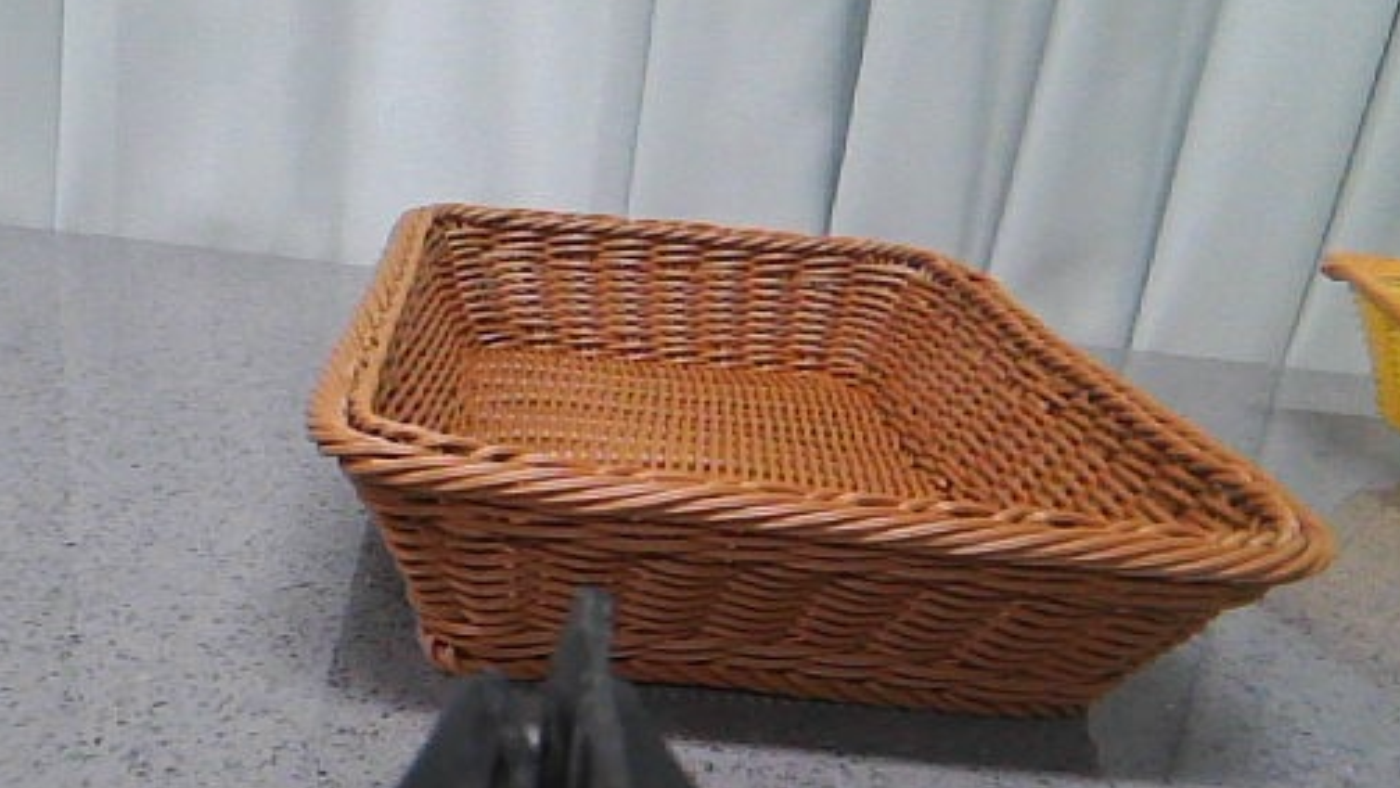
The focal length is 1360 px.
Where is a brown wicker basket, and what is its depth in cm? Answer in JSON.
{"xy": [780, 552], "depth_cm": 30.0}
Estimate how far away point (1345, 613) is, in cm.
45.0
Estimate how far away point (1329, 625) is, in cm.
43.8
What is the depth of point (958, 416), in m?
0.500
